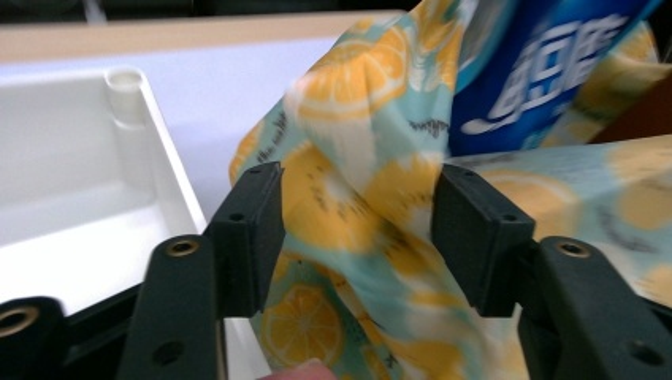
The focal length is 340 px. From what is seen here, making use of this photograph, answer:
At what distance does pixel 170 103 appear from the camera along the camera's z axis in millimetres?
286

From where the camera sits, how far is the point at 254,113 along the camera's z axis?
0.989ft

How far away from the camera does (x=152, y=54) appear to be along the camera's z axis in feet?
1.059

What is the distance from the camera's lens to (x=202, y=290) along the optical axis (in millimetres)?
61

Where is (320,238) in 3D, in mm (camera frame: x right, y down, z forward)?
(-5, 17, 117)

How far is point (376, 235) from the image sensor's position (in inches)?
4.72

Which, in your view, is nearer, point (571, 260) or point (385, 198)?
point (571, 260)

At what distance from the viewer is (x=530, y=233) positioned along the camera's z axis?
2.94 inches

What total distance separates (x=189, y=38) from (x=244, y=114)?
143 mm

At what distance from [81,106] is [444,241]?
191 millimetres

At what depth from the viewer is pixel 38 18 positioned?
1.282 meters

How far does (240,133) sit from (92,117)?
11.2 cm

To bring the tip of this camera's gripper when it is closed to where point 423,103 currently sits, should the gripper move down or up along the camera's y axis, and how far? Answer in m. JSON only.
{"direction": "up", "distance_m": 0.034}

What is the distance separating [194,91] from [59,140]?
0.445 feet

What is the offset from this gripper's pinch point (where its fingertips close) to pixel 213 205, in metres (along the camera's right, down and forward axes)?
(-0.093, 0.004, 0.120)

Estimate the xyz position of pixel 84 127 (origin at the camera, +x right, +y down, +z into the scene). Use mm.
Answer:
(-136, -34, 185)

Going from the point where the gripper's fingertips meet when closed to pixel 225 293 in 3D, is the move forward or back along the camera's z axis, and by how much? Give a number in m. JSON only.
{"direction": "back", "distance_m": 0.033}

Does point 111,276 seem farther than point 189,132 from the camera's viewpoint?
No

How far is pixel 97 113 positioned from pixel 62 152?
0.032 meters

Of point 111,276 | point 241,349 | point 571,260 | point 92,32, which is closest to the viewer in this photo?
point 571,260

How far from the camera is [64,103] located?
0.172 meters

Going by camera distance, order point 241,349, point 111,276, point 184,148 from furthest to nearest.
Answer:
point 184,148 → point 111,276 → point 241,349

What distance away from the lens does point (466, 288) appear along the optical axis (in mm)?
86

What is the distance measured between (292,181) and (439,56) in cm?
6.6

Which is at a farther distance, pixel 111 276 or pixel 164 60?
pixel 164 60

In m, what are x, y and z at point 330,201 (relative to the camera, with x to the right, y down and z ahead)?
(-0.001, 0.004, 0.116)

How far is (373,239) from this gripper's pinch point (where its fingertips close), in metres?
0.013
